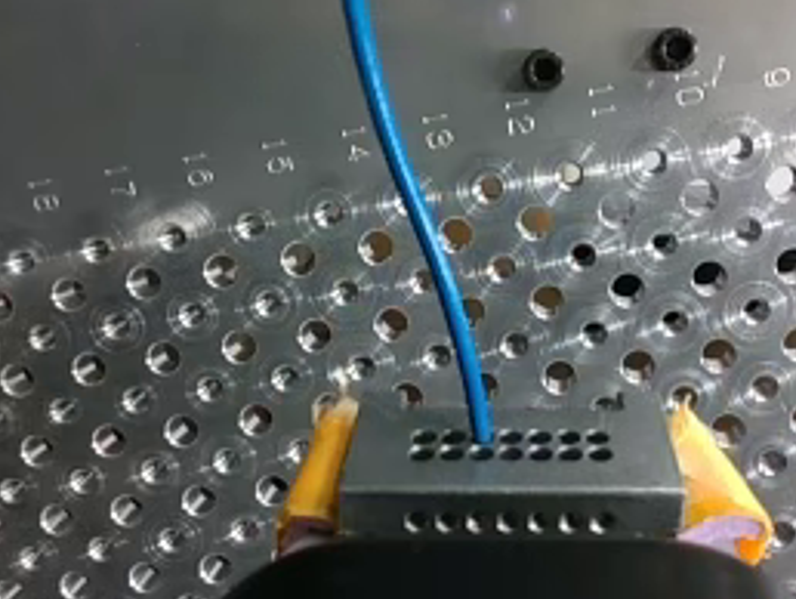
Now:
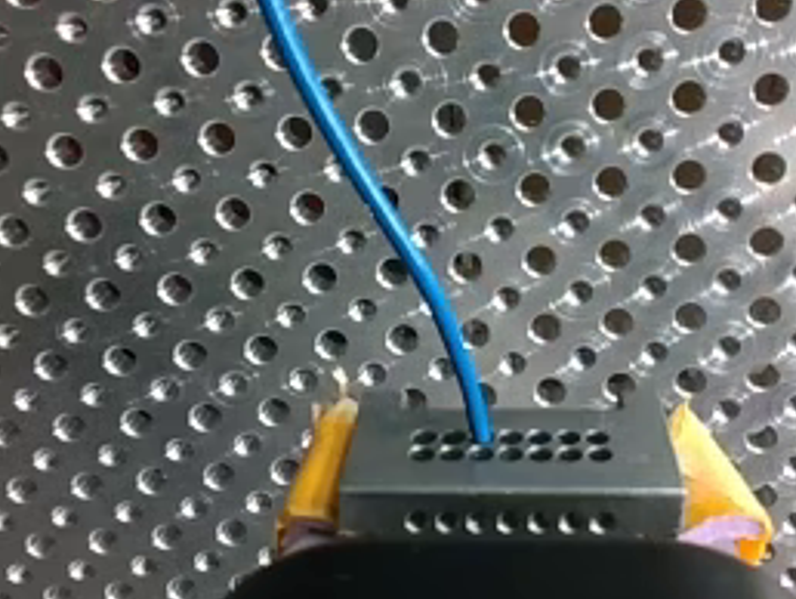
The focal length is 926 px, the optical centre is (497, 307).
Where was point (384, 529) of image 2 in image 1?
on the gripper
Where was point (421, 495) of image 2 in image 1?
on the gripper
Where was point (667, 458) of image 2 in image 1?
on the gripper
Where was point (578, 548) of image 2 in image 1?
on the gripper
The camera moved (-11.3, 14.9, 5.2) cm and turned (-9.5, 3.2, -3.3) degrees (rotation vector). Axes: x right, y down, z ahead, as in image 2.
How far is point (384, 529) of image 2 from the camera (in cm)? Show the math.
Same point in image 1: it moves with the camera, so can't triangulate
Depth ≈ 11.0 cm
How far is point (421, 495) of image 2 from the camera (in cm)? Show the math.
Same point in image 1: it moves with the camera, so can't triangulate
Depth ≈ 10.8 cm
